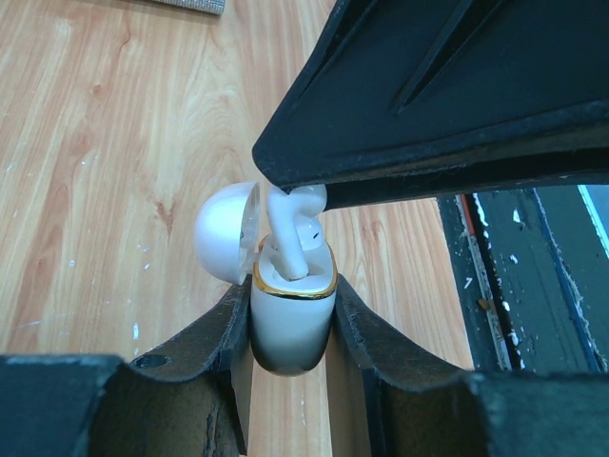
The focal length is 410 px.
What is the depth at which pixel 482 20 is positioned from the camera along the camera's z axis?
0.237 ft

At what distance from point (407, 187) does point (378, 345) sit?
0.041 meters

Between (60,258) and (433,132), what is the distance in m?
0.223

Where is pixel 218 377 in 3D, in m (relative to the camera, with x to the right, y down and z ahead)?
(-0.013, 0.022, 0.061)

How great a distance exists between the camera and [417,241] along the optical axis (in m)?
0.305

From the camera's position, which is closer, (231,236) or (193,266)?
(231,236)

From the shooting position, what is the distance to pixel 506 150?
0.238 feet

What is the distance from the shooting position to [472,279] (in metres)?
0.319

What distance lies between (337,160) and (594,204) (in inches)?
15.30

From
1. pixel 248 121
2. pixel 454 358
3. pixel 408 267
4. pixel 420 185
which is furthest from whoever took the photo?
pixel 248 121

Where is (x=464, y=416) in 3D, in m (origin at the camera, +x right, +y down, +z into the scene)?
(0.015, 0.018, 0.039)

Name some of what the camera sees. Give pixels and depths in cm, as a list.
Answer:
- white charging case (293,324): 10.0 cm

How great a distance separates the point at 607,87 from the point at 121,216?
24.5 centimetres

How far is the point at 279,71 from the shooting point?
0.348 metres

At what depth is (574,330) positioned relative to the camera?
30.7 cm

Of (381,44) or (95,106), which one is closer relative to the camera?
(381,44)

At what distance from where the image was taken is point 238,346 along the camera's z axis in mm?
87

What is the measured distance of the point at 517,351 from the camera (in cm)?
28.5
